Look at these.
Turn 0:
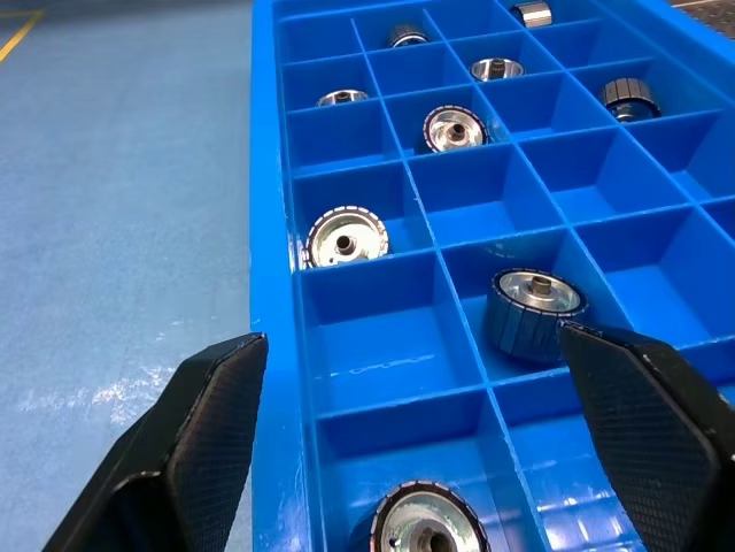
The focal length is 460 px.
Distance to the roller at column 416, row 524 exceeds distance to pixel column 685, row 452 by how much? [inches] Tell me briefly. Roughly 2.3 inches farther from the camera.
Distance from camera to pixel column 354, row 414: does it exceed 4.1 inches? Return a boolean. true
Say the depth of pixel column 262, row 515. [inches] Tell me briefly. Looks like 3.9 inches.
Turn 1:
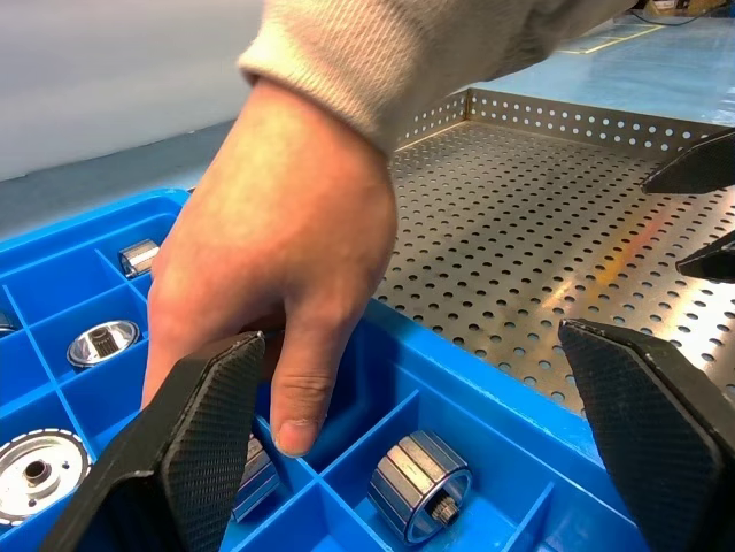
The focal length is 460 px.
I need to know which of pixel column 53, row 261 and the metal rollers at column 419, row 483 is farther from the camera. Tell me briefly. I think pixel column 53, row 261.
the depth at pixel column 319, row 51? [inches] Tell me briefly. It's roughly 4.4 inches from the lens.
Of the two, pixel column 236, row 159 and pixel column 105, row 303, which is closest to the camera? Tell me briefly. I'd say pixel column 236, row 159.
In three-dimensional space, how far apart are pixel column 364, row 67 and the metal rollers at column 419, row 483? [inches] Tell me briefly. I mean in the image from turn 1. About 4.9 inches.
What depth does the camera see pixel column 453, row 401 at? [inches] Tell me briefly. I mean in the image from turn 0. 5.6 inches.
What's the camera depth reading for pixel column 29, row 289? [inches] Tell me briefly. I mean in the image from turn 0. 8.9 inches from the camera.
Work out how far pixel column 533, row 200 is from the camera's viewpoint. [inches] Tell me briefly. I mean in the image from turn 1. Depth: 15.8 inches.
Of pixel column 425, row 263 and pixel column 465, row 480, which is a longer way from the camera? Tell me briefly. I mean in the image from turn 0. Pixel column 425, row 263 is deeper.
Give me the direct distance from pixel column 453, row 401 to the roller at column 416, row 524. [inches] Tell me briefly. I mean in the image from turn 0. Roughly 1.5 inches in a straight line.
